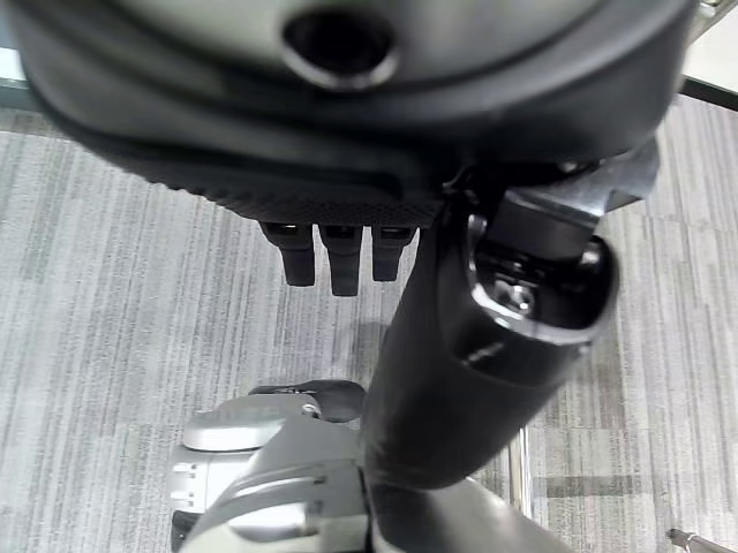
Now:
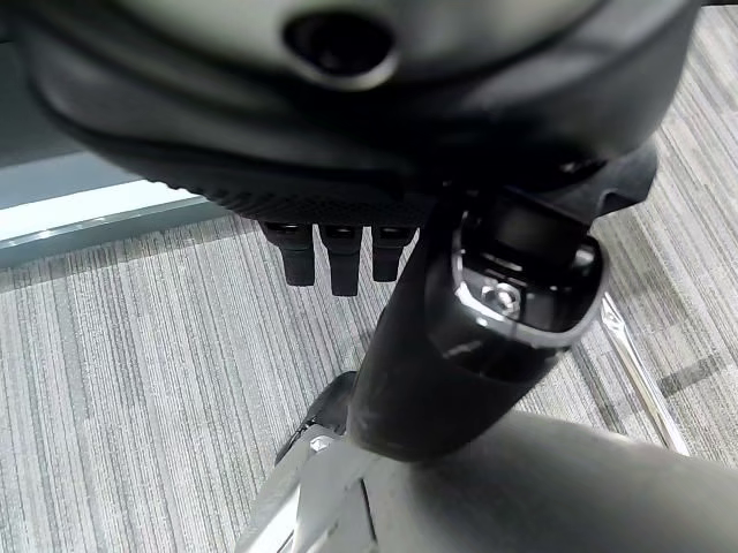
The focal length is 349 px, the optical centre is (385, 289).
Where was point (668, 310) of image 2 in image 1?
[606, 412]
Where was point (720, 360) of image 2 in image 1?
[638, 484]
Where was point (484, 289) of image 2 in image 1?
moved
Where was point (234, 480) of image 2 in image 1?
[95, 397]
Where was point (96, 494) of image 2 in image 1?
out of view
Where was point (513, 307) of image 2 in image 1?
moved
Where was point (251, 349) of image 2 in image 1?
[167, 281]
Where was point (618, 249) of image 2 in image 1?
hidden
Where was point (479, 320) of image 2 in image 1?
moved
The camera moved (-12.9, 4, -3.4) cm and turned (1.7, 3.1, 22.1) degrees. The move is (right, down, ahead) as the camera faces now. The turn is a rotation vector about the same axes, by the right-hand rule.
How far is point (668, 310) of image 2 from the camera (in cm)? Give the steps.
Same point in image 1: (606, 412)
Lens distortion: small
With the camera's turn undone = (606, 412) rotated by (-1.7, -3.1, -22.1) degrees = (613, 332)
Shift in x = 613 - 668 = -55 px
Pixels from centre = 613 - 385 = 228 px
Depth = (focal length · move right - pixels from centre · move ahead) / shift = (349 · (-12.9) - 228 · (-3.4)) / (-55) = (-4502.1 - (-775.2)) / (-55) = -3726.9 / (-55) = 67.8 cm
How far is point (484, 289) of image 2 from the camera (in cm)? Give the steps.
Same point in image 1: it moved, so can't triangulate
Depth ≈ 6.2 cm
